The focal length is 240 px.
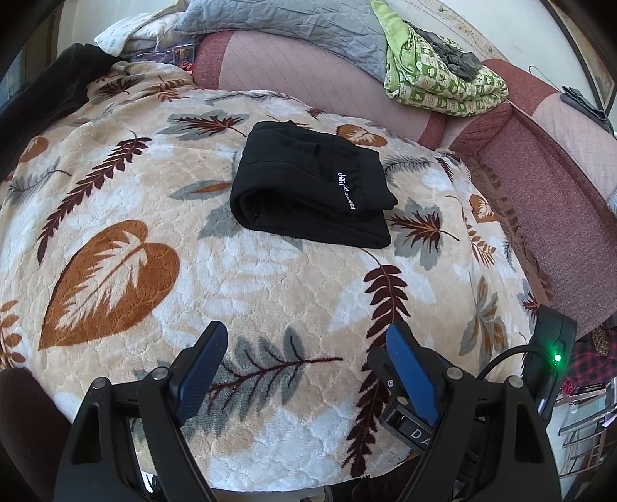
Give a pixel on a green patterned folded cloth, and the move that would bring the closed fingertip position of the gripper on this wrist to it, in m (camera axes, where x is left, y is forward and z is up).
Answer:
(443, 77), offset (-0.340, 0.257, 0.485)

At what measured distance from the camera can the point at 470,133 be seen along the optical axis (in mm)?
575

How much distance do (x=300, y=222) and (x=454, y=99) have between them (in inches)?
24.44

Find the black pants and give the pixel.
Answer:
[308,185]

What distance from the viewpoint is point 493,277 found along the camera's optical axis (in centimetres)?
32.8

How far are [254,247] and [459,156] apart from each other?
2.558 feet

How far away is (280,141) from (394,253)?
19.5 centimetres

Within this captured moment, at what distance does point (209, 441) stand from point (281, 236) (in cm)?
19.6

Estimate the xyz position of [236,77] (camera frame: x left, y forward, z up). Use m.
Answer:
(0.179, 0.457, 0.461)

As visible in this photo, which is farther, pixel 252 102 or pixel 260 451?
pixel 252 102

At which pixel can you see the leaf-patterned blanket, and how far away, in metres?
[192,270], 0.184 metres

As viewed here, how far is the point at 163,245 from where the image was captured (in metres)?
0.186

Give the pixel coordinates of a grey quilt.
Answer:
(289, 23)

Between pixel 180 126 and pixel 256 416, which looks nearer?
pixel 256 416

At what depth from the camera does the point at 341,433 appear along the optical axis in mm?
146

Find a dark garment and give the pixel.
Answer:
[58,85]

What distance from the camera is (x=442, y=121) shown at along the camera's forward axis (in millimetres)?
584

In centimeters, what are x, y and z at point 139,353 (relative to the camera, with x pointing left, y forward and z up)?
(12.2, 13.0, -6.9)

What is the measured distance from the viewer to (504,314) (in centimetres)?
28.3

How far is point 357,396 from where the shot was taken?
16.6 centimetres

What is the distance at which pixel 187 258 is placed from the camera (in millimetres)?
188

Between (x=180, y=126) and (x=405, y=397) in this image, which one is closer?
(x=405, y=397)
